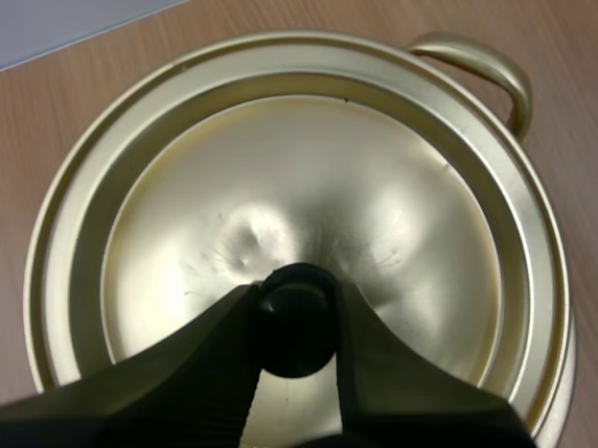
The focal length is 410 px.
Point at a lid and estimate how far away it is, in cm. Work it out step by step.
Location: (270, 150)
Opposite edges: (47, 197), (560, 245)
Span in pixels = √((560 − 47)² + (245 − 197)²) = 515 px
Actual span ≈ 17.0 cm
Distance = focal length × actual span / span in pixels = 410 × 17.0 / 515 = 13.5 cm
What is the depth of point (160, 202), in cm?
14.4
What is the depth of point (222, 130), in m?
0.145
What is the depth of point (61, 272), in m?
0.134
